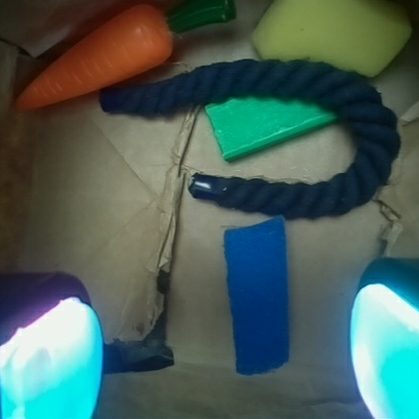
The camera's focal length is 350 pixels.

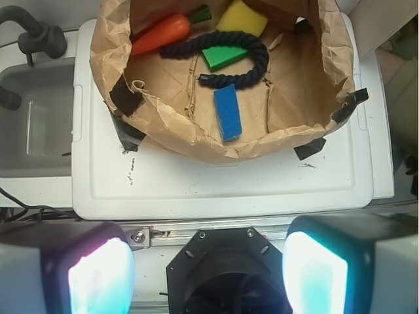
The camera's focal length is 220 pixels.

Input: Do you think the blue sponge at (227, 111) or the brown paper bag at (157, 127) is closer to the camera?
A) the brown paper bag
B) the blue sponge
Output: A)
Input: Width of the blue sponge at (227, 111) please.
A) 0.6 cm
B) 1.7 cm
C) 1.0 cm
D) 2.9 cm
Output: D)
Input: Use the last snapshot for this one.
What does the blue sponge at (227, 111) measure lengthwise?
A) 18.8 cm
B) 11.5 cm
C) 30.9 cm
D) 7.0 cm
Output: D)
